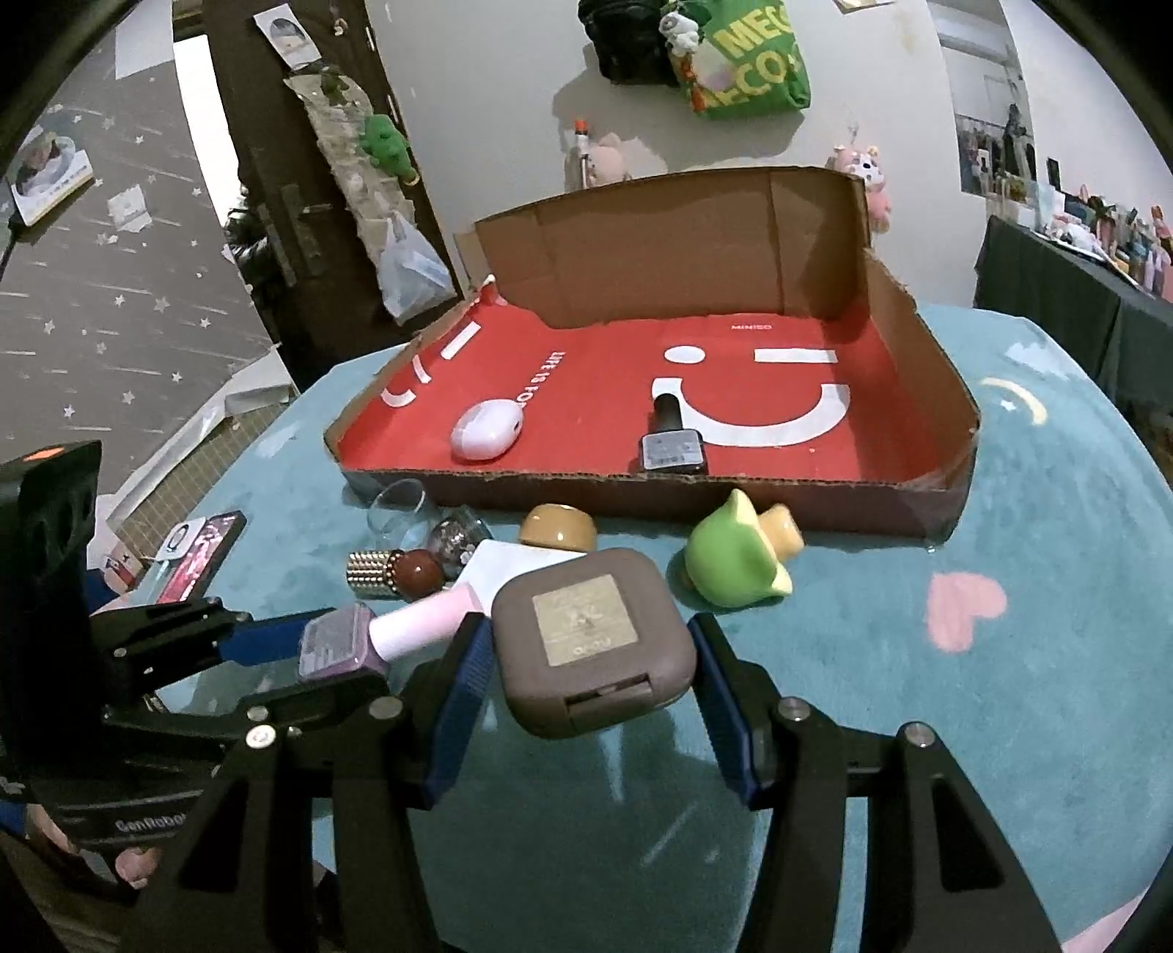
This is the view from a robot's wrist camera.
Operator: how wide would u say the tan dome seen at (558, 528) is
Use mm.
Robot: 20 mm
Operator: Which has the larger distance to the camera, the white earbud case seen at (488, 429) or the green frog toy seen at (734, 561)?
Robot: the white earbud case
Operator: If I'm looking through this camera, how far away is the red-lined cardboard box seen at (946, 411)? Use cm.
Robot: 14.9 cm
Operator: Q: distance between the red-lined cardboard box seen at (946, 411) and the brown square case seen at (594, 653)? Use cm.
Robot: 18.1 cm
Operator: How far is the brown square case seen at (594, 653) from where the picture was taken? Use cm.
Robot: 10.2 cm
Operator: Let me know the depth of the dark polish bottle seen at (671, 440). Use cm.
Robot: 22.7 cm
